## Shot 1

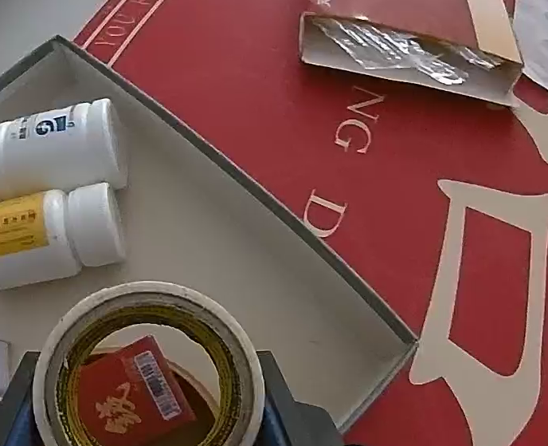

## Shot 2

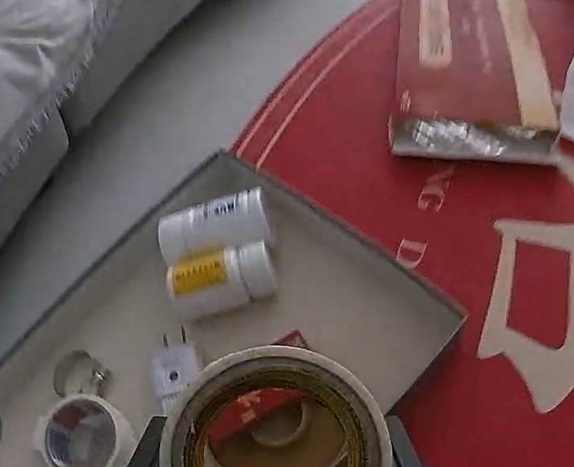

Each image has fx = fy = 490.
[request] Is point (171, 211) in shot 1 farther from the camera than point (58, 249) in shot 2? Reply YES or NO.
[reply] NO.
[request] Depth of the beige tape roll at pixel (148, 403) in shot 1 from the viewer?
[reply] 14.2cm.
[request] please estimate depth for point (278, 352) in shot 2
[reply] 9.9cm.
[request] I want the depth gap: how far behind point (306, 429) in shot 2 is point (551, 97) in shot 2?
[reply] 9.0cm.
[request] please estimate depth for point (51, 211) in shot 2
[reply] 107.1cm.
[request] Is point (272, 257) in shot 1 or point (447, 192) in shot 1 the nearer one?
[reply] Point (272, 257) in shot 1.
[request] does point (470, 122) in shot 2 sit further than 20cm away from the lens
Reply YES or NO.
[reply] YES.
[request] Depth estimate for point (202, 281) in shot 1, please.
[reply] 18.9cm.
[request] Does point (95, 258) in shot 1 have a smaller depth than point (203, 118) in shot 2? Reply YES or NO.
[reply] YES.
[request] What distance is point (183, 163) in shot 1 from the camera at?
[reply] 19.5cm.
